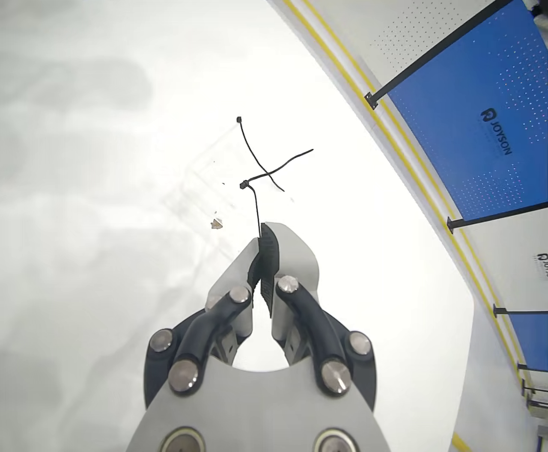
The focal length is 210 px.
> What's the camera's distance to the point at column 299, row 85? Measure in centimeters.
33.0
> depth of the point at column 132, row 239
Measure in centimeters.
17.2
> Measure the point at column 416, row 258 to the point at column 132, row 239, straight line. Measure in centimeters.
45.1
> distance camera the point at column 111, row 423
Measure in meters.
0.138
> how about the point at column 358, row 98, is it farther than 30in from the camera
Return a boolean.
True
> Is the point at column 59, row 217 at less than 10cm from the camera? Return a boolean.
False
